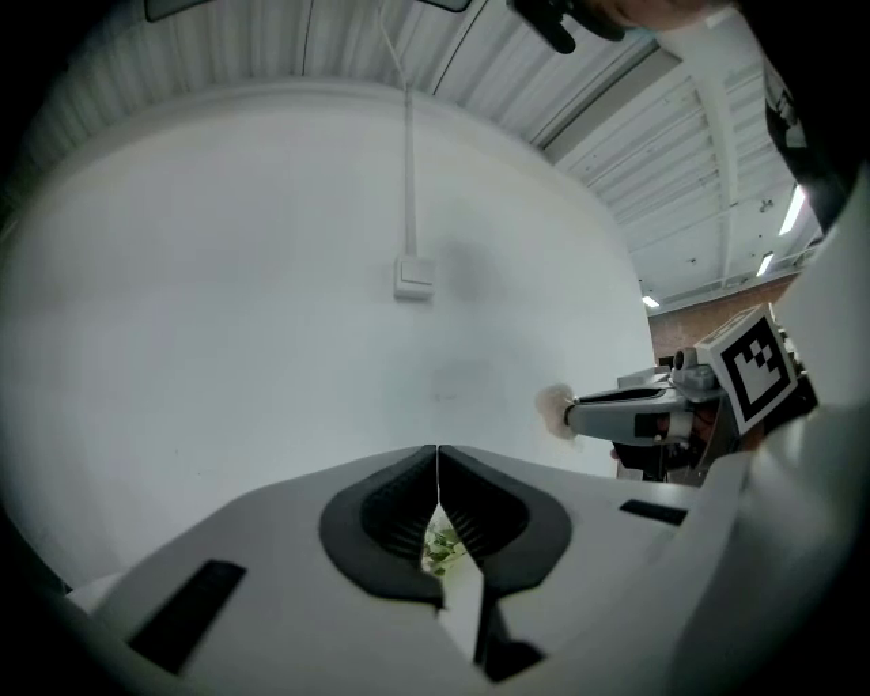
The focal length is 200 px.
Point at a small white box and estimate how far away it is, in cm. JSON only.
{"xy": [415, 273], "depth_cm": 41.7}
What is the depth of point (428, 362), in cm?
44.3
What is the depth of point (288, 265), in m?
0.356
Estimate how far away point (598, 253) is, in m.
0.936
